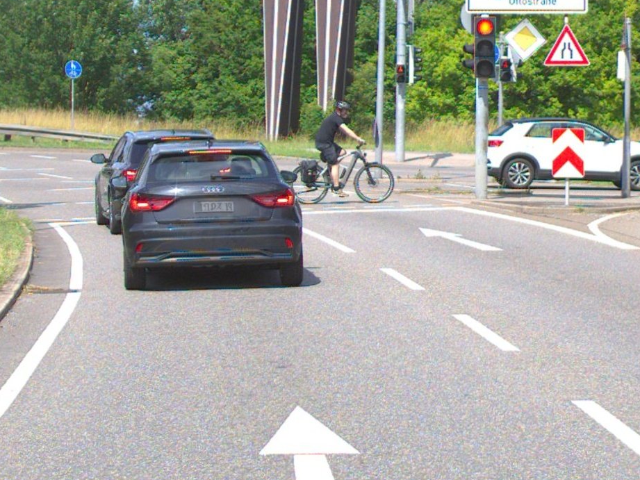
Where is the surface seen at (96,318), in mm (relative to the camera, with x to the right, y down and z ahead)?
(-1787, 627, 19146)

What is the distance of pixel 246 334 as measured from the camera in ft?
58.2

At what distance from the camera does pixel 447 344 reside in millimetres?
16706

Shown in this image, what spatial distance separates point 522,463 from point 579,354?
513cm

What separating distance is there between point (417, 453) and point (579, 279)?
39.7ft

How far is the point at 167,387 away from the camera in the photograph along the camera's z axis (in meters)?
14.2

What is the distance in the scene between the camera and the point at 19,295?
20682 millimetres

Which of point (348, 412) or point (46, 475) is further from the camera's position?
point (348, 412)

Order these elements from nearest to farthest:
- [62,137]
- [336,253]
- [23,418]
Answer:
[23,418] < [336,253] < [62,137]

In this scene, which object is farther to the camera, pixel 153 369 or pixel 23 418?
pixel 153 369

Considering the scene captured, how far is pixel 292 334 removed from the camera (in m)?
17.6

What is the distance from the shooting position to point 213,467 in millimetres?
10819

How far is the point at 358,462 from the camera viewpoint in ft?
35.8

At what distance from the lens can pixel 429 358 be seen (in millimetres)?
15712

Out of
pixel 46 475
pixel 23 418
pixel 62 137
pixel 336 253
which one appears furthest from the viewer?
pixel 62 137

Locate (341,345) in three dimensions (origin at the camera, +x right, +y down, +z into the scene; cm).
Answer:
(15, 73, 1656)

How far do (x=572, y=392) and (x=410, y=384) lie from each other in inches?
41.9

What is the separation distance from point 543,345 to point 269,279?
7.23m

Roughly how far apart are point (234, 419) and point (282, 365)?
108 inches

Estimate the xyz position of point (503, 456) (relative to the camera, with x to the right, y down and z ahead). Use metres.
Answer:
(0.87, 1.01, 11.23)

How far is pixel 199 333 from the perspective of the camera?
58.4ft

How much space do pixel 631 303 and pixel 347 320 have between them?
9.78 feet

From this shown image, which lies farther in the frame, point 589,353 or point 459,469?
point 589,353
